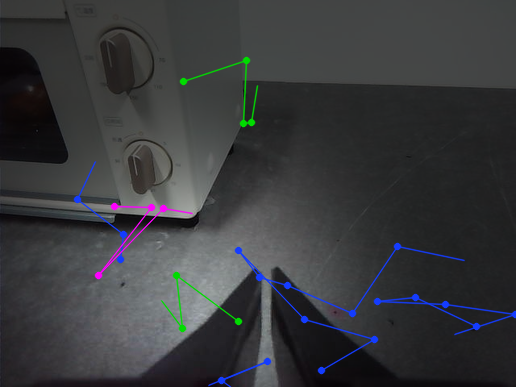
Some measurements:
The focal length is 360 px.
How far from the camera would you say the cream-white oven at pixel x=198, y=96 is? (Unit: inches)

10.7 in.

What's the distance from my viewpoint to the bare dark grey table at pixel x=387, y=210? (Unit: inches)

13.8 in.

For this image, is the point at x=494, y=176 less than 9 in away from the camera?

No.

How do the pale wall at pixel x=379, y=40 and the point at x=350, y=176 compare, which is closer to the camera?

The point at x=350, y=176.

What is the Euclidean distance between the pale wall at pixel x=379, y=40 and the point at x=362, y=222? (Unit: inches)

16.6 in.

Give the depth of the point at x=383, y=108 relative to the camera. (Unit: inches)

22.7 in.

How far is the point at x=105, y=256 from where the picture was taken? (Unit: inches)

11.7 in.

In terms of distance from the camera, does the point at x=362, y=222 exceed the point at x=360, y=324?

Yes.

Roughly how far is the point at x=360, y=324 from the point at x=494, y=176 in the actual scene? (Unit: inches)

10.5 in.

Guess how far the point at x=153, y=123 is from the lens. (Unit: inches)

9.8 in.

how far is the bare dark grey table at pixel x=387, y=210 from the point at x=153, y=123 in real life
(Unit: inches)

9.0 in.

